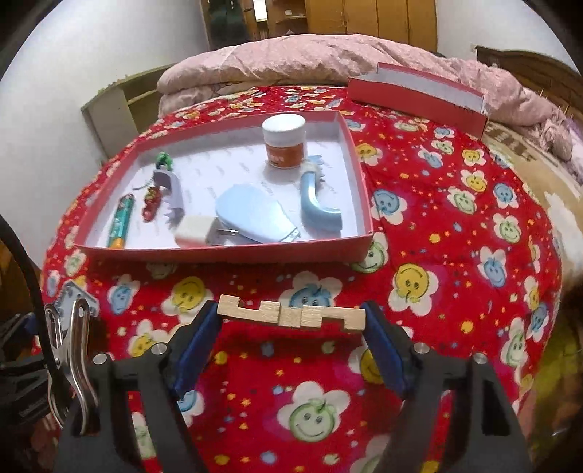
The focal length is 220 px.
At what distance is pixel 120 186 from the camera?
224 millimetres

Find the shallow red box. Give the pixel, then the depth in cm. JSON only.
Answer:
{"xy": [219, 253], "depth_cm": 13.6}

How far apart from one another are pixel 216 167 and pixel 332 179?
125mm

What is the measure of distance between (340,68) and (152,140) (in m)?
0.609

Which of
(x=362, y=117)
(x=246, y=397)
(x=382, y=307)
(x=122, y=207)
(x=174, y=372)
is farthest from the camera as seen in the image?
(x=362, y=117)

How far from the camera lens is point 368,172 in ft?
0.660

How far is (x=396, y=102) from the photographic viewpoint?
32.1 centimetres

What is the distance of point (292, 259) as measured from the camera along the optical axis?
14.5 centimetres

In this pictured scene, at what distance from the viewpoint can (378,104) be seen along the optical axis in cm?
34.8

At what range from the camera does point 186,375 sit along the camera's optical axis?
6.4 centimetres

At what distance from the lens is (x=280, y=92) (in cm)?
45.1

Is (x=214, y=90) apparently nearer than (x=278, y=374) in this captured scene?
No

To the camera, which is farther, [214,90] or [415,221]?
[214,90]

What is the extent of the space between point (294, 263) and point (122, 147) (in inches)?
62.38

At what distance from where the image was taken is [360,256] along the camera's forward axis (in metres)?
0.145

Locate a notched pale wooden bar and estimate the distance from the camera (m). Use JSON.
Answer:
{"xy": [255, 311], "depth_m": 0.108}

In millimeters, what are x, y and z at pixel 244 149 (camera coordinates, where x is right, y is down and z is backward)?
(-55, -111, -241)

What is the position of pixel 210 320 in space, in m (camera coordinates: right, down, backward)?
(-0.037, 0.035, -0.094)

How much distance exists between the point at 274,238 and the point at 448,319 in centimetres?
13.2

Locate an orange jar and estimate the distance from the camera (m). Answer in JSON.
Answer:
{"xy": [285, 140], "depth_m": 0.183}
